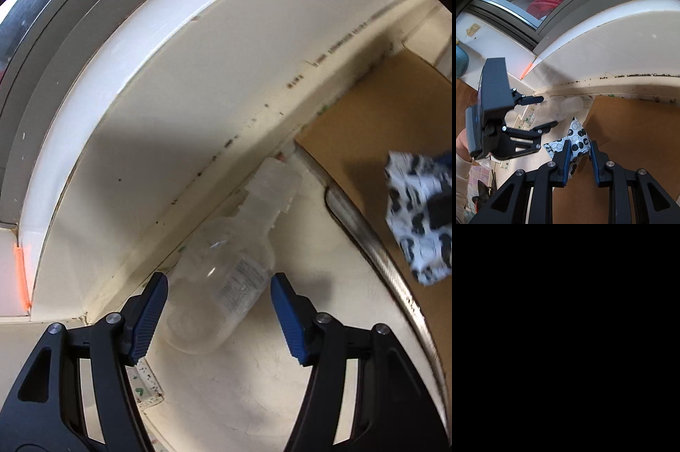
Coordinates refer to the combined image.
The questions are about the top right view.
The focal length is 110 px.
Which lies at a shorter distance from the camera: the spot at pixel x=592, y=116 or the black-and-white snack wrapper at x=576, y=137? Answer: black-and-white snack wrapper at x=576, y=137
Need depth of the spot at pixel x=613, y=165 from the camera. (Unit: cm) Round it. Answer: 7
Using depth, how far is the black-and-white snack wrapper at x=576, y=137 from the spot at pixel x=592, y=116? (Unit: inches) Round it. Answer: 2
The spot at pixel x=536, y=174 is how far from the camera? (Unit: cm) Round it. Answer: 6
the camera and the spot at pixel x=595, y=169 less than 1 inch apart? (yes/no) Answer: no
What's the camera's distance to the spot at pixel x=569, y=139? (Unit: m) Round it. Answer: 0.11
